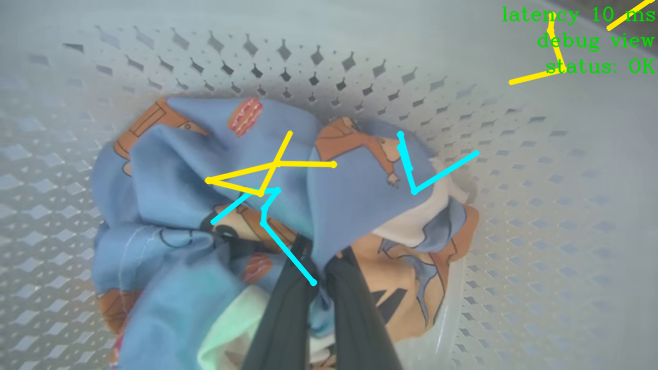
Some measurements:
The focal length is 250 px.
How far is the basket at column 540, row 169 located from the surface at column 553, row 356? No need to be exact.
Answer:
~89 millimetres
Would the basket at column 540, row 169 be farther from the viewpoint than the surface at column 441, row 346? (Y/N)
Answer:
N
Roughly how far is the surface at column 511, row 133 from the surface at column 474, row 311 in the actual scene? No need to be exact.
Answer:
~119 millimetres
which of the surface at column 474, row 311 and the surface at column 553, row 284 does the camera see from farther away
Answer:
the surface at column 474, row 311
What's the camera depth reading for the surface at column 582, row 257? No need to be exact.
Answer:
~103 millimetres
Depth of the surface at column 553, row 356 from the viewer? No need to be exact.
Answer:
~111 millimetres
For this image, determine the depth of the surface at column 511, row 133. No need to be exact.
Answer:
~95 millimetres
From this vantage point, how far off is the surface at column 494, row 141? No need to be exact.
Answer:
~103 millimetres
